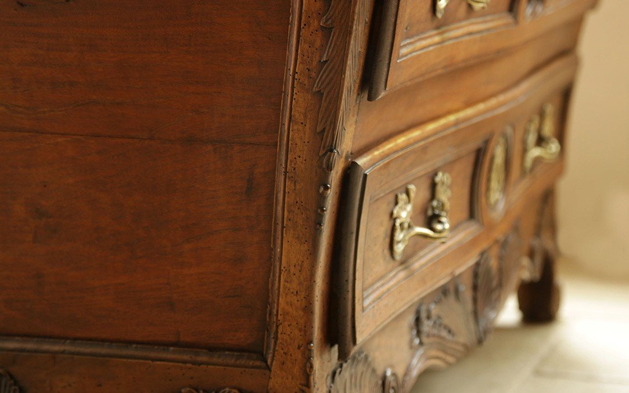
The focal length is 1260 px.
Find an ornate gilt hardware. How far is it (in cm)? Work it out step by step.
Pixel: (432, 214)
Edges: (391, 252), (451, 178)
Span in pixels = √((451 − 391)² + (252 − 178)²) = 95 px
Actual span ≈ 12.7 cm
Distance from the camera = focal length × actual span / span in pixels = 1260 × 12.7 / 95 = 168.4 cm
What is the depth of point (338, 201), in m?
1.484
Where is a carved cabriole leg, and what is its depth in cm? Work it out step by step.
Pixel: (545, 279)
Edges: (536, 320), (552, 191)
Span in pixels = √((552 − 536)² + (320 − 191)²) = 130 px
Actual span ≈ 27.1 cm
Distance from the camera = focal length × actual span / span in pixels = 1260 × 27.1 / 130 = 262.7 cm
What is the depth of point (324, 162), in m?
1.426
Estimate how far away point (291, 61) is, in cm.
140.6
